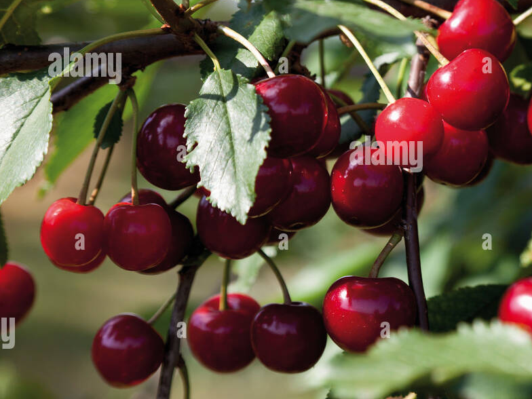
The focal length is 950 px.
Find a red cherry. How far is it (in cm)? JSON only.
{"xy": [367, 310], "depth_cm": 24.7}
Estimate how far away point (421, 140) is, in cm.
24.8
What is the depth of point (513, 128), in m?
0.30
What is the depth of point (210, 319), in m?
0.32
